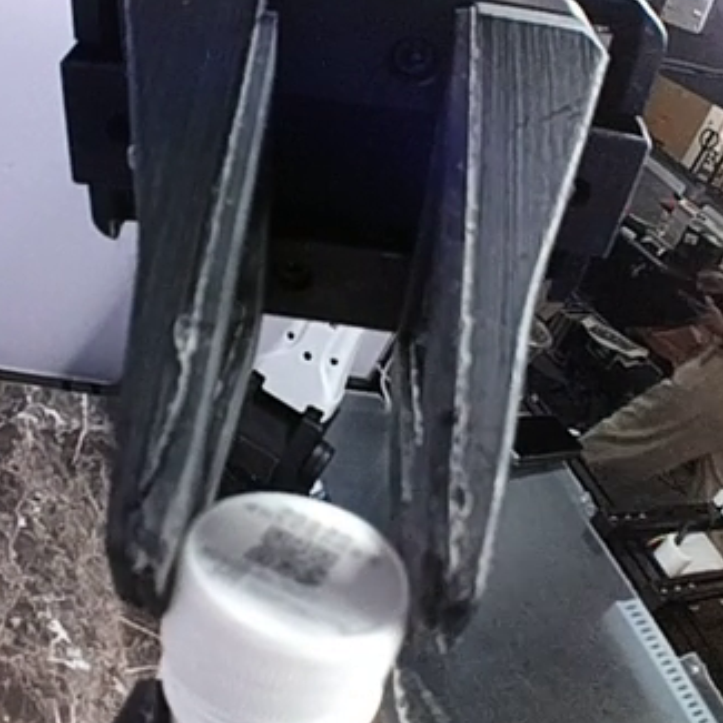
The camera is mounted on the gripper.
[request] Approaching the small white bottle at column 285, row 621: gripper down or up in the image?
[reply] Up.
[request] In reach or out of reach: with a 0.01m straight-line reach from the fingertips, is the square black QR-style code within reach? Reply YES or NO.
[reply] NO.
